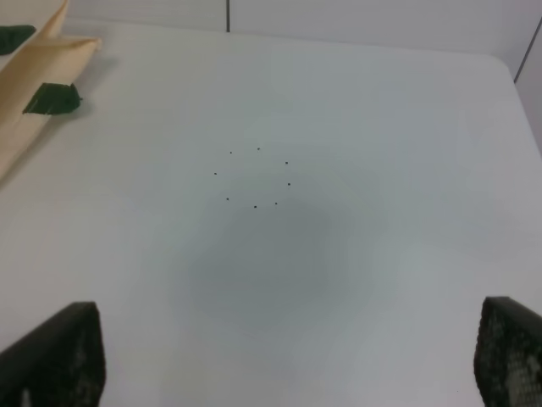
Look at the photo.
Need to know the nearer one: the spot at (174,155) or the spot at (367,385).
spot at (367,385)
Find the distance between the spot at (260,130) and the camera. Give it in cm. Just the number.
57.8
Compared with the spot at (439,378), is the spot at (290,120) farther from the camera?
yes
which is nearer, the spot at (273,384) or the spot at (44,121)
spot at (273,384)
